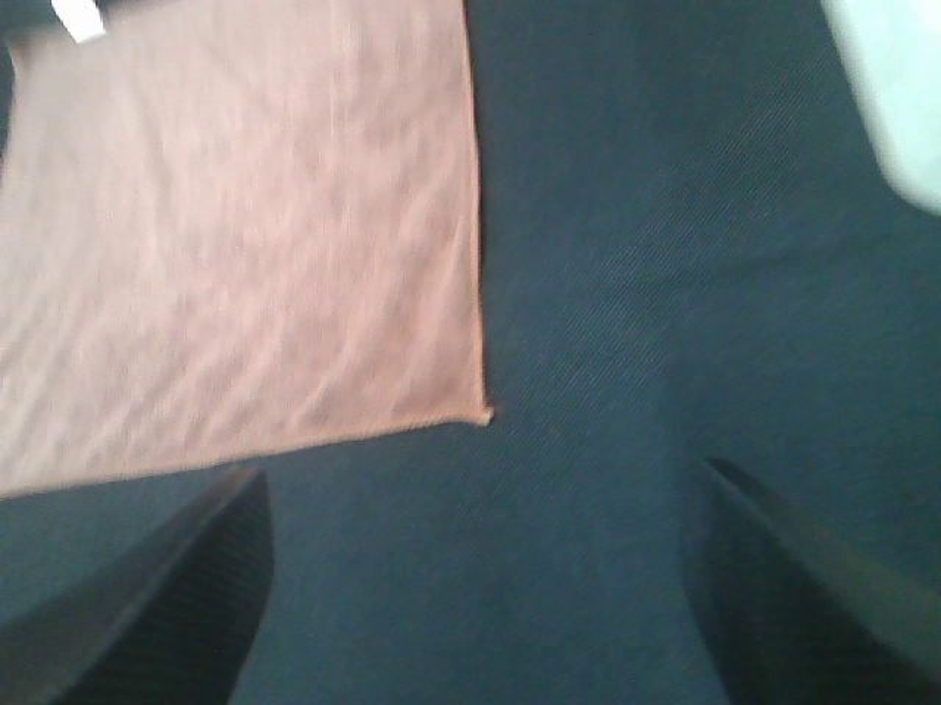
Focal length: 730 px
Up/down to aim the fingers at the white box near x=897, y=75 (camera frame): Up
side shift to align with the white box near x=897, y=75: Right 18.0 centimeters
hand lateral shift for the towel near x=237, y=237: Left 12.1 centimeters
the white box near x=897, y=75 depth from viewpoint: 30.6 centimeters
